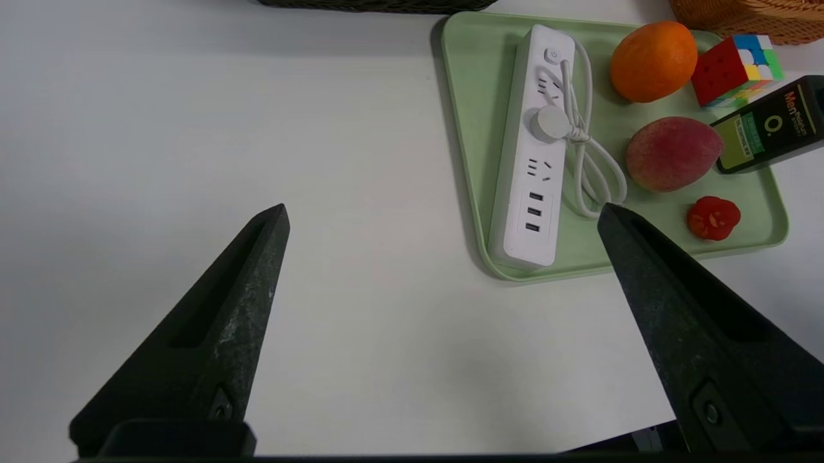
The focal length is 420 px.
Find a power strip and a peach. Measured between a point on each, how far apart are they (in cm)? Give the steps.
Power strip: pixel (530, 172), depth ≈ 36.4 cm
Peach: pixel (676, 145), depth ≈ 37.8 cm
Offset in the image plane ≈ 14.2 cm
Depth offset = 37.8 − 36.4 = 1.4 cm
Distance = √(offset in the image plane² + depth offset²) = √(14.2² + 1.4²) = 14.3 cm
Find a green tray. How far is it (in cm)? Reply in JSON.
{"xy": [481, 34], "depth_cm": 42.6}
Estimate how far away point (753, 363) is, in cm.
7.2
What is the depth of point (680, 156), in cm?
37.8
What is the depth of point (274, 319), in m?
0.31
